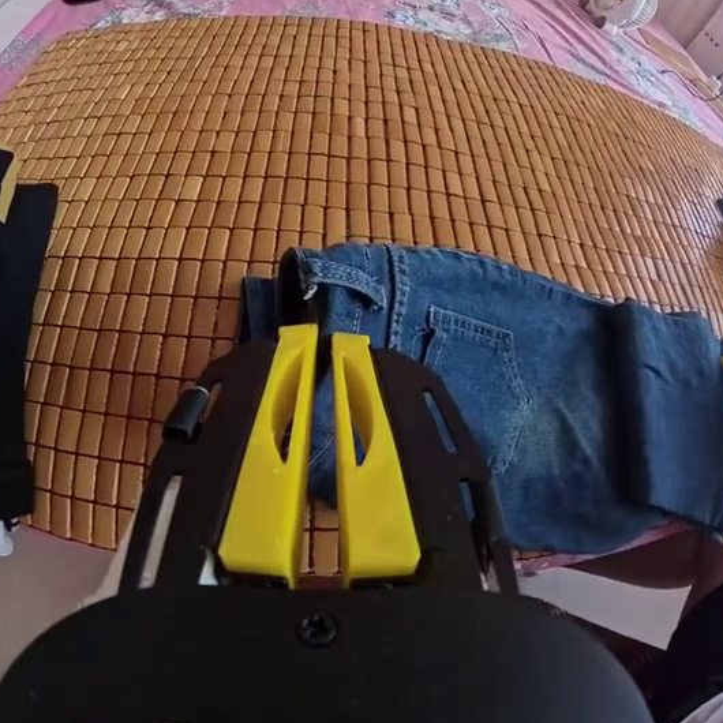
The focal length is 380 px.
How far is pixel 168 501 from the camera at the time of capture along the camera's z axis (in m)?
0.068

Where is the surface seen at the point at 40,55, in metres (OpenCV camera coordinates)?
(-0.628, -0.593, 0.424)

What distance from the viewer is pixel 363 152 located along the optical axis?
1.388ft

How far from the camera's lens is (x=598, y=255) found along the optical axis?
1.459 feet

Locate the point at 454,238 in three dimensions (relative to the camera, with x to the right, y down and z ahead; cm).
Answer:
(10.5, -13.5, 40.5)

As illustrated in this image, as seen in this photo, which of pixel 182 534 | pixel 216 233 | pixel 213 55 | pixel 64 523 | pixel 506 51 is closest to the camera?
pixel 182 534

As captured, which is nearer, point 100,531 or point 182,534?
point 182,534

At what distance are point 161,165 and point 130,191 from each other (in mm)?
51

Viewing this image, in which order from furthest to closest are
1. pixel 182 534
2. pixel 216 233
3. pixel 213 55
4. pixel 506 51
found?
pixel 506 51 > pixel 213 55 > pixel 216 233 > pixel 182 534

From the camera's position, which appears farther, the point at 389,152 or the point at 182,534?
the point at 389,152

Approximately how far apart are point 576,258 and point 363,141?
30.5 cm

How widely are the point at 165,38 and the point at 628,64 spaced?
114.1 centimetres

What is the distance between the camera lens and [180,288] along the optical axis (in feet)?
1.104

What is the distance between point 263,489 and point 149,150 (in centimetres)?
48.8

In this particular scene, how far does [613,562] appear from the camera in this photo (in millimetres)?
605

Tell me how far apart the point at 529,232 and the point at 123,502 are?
515 mm

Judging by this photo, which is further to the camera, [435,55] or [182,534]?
[435,55]

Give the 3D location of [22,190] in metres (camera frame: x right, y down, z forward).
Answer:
(-0.299, -0.146, 0.233)

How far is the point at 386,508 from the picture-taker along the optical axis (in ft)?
0.238

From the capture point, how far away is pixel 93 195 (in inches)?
13.95

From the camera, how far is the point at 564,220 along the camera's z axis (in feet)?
1.477

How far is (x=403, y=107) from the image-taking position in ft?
1.515

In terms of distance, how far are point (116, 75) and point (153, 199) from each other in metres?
0.320
